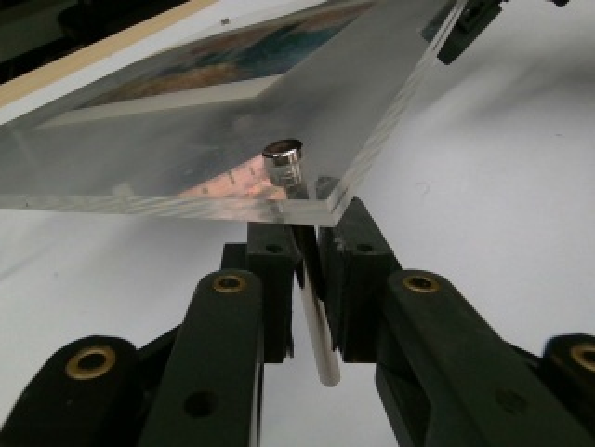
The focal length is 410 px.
<question>Of the two, the corner bolt at (285, 157) and the point at (489, 207), which is closest to the camera?</question>
<answer>The corner bolt at (285, 157).</answer>
<question>Need the camera-distance difference: the point at (581, 162) minus the point at (594, 291). I need it in centimetres. No need to be exact.</question>
<answer>6 cm.</answer>
<question>How much distance lies between the point at (216, 235) and the corner bolt at (285, 157), point to point, in centimetres? No need to be exact.</question>
<answer>14 cm.</answer>
<question>Would you say the metal post at (318, 317) sits under 6 cm away from the camera?</question>
<answer>No.</answer>
<question>How far does the metal post at (318, 317) sit from the point at (581, 162), in centimetres? No need to be exact.</question>
<answer>22 cm.</answer>
